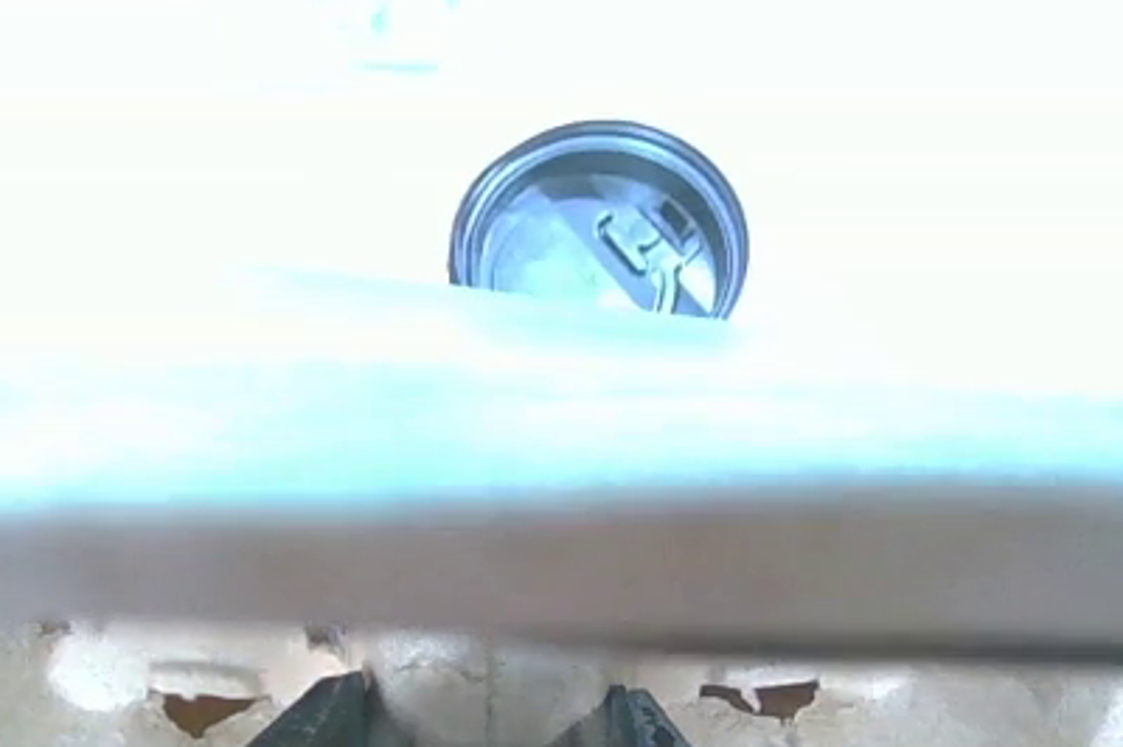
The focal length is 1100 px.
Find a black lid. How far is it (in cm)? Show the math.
Position in the image: (605, 209)
Endpoints: (469, 193), (744, 231)
Size in pixels = √((744 - 469)² + (231 - 193)²) = 278 px
True size ≈ 8.9 cm
Depth = focal length · true size / size in pixels = 1100 · 8.9 / 278 = 35.2 cm
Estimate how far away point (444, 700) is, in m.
0.136
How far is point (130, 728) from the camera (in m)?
0.173
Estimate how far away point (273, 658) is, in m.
0.167
